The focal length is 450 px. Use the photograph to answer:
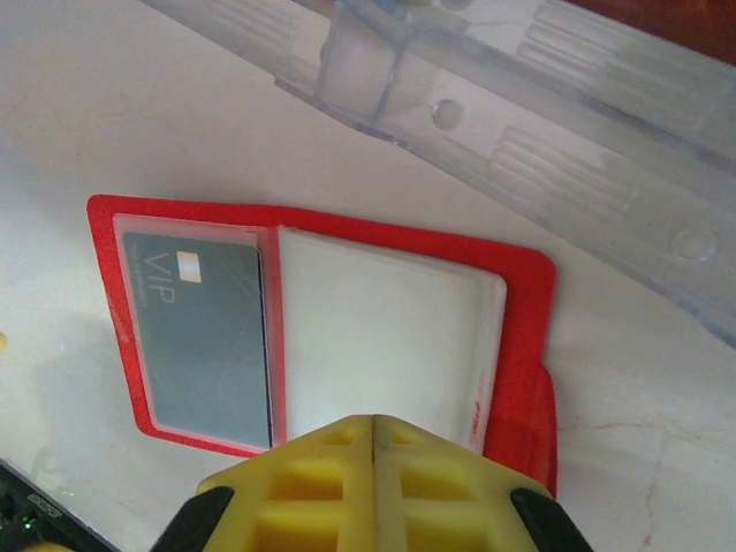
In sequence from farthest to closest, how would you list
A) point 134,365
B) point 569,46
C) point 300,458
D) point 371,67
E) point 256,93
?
point 134,365 > point 256,93 > point 371,67 > point 569,46 > point 300,458

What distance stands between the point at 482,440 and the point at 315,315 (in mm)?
66

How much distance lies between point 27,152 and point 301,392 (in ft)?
0.611

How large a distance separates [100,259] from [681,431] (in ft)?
0.636

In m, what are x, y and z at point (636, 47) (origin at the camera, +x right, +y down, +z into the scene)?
(0.053, -0.045, 0.089)

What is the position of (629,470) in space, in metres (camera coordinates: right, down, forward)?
(0.067, 0.050, 0.116)

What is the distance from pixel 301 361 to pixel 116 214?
8.4 centimetres

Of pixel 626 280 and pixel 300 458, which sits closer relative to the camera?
pixel 300 458

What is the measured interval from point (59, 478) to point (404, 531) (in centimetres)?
40.2

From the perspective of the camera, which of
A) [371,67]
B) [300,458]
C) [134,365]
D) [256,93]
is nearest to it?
[300,458]

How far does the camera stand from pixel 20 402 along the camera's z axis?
34.0cm

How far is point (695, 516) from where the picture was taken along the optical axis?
0.111m

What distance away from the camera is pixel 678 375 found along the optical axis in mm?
103

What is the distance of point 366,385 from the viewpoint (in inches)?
6.02

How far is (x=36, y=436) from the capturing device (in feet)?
1.129

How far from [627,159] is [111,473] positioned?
0.333m

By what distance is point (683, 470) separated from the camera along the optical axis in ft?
0.357

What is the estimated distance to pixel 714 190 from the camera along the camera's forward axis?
89mm

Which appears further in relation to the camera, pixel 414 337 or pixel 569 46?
pixel 414 337

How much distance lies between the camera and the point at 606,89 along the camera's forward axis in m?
0.093

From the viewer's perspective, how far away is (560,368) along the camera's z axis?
0.117 m

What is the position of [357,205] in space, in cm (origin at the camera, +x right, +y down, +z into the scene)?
(-0.3, -2.1, 13.3)
